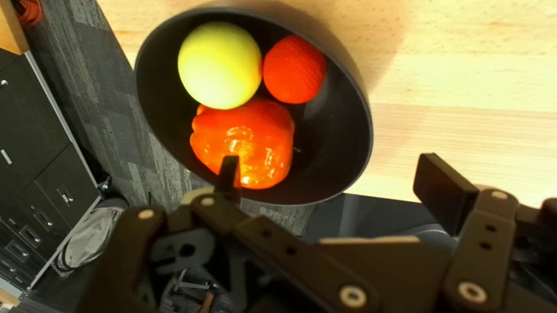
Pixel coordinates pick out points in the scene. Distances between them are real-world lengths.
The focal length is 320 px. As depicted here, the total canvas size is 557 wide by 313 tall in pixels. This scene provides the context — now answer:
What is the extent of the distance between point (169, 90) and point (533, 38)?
250mm

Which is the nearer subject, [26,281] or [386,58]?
[386,58]

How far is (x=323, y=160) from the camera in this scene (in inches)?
10.94

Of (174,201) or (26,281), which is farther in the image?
(174,201)

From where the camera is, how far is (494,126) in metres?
0.243

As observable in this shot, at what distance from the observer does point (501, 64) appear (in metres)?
0.209

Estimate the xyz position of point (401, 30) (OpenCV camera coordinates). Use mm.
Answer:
(80, -84, 210)

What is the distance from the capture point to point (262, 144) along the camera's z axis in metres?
0.242

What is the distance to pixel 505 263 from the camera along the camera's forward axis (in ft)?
0.249

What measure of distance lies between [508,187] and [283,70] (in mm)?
227

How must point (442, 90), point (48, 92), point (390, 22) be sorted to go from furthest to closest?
point (48, 92) → point (442, 90) → point (390, 22)

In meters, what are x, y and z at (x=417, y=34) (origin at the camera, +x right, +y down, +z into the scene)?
(0.091, -0.081, 0.210)

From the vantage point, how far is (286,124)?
25.6cm

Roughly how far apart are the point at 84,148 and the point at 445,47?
232.7 centimetres

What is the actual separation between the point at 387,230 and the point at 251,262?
1203 mm

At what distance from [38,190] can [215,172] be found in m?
1.834

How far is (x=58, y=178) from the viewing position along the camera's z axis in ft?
5.777

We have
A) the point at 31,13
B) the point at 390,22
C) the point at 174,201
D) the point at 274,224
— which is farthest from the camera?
the point at 174,201

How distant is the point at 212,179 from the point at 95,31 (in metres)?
1.432

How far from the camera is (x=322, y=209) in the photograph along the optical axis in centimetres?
184.2

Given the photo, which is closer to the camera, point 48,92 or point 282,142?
point 282,142

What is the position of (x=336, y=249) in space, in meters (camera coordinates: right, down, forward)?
(0.016, 0.026, 0.092)

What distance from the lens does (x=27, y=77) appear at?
4.816ft
